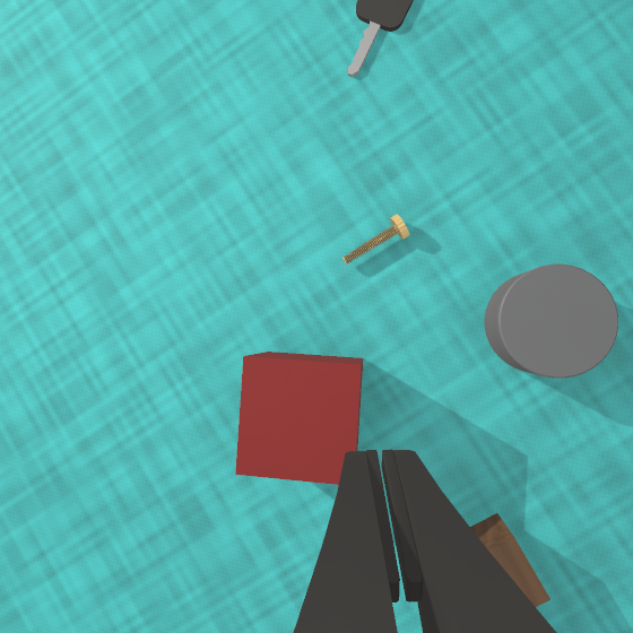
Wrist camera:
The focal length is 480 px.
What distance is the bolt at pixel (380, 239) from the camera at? About 23.1 centimetres
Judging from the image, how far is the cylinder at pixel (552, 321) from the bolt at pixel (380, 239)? About 8.4 centimetres
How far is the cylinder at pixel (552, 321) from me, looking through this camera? About 20.3 centimetres
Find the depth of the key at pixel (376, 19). About 24.0 centimetres
